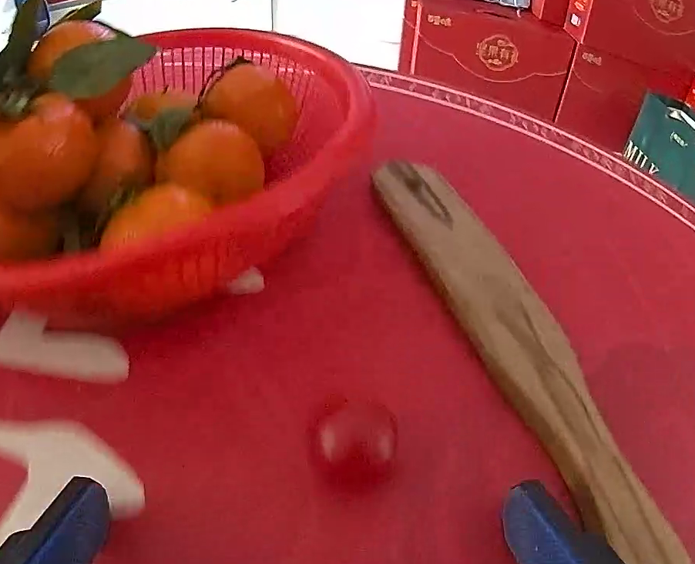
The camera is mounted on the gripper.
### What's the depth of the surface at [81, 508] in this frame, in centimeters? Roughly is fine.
8 cm.

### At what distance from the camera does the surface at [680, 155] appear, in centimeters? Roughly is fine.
84 cm.

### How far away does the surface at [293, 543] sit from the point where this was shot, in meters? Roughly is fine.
0.10 m.

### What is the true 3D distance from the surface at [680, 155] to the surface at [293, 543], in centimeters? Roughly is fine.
112 cm.

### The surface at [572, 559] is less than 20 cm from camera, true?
Yes.

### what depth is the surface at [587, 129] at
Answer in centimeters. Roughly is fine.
111 cm.

